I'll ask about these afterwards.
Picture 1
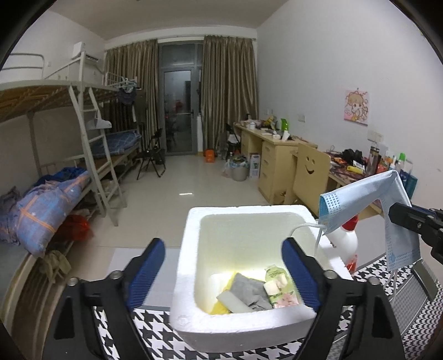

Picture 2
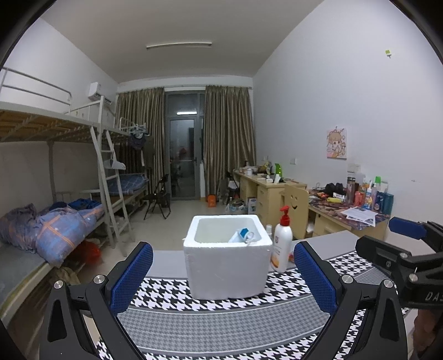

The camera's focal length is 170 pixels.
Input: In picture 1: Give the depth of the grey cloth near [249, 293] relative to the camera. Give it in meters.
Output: As far as I can tell, the grey cloth near [249, 293] is 0.23 m from the camera.
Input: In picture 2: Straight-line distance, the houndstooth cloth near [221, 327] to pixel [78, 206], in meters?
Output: Measured point to point, the houndstooth cloth near [221, 327] and pixel [78, 206] are 1.95 m apart.
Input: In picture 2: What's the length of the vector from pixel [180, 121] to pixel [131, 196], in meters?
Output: In the real scene, pixel [180, 121] and pixel [131, 196] are separated by 2.12 m, point to point.
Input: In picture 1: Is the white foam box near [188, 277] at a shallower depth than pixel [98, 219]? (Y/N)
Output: Y
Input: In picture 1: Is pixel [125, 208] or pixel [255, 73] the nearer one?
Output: Of pixel [125, 208] and pixel [255, 73], the lower depth value goes to pixel [125, 208].
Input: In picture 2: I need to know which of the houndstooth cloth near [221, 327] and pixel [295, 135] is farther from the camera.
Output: Of the houndstooth cloth near [221, 327] and pixel [295, 135], the more distant from the viewpoint is pixel [295, 135].
